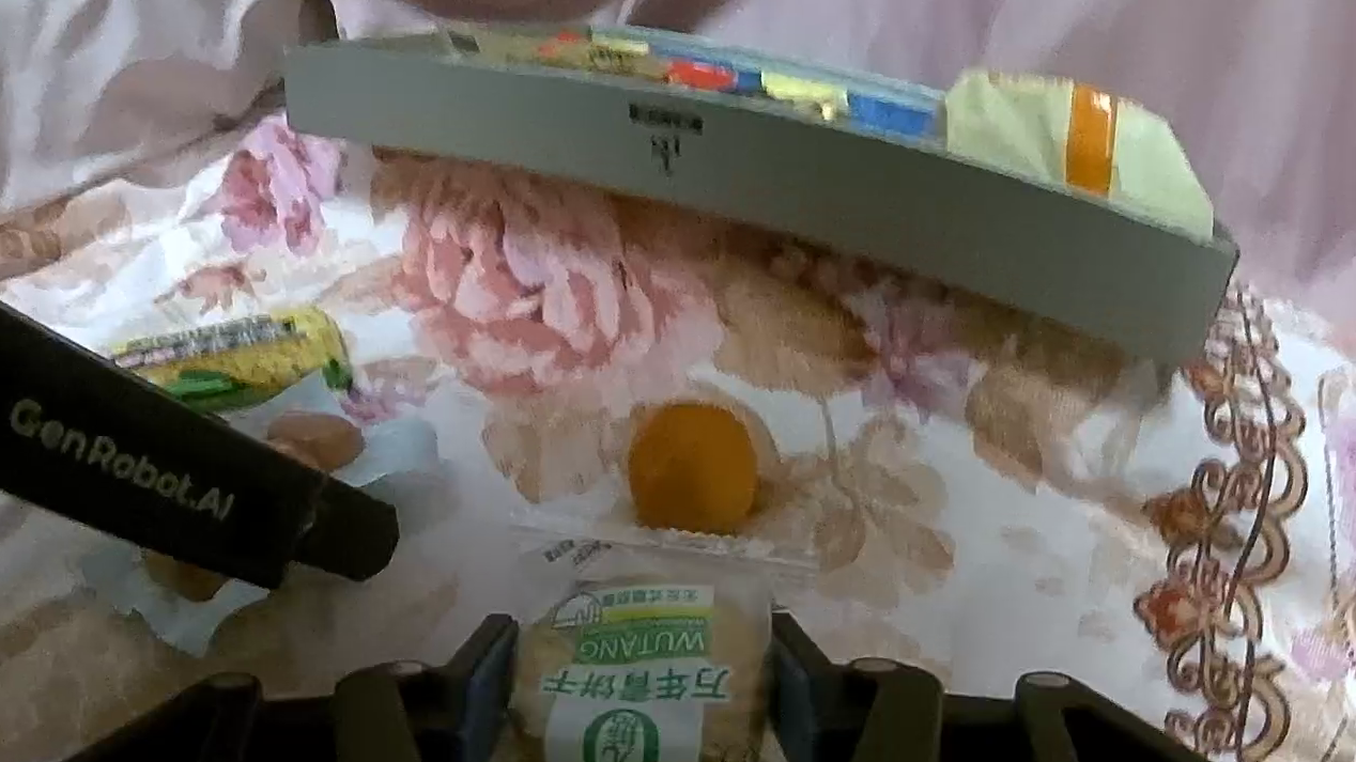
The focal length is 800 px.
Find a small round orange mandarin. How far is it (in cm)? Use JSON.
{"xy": [689, 460], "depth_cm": 20.4}
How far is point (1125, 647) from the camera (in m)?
0.178
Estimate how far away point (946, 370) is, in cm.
22.7
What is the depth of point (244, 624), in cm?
16.8
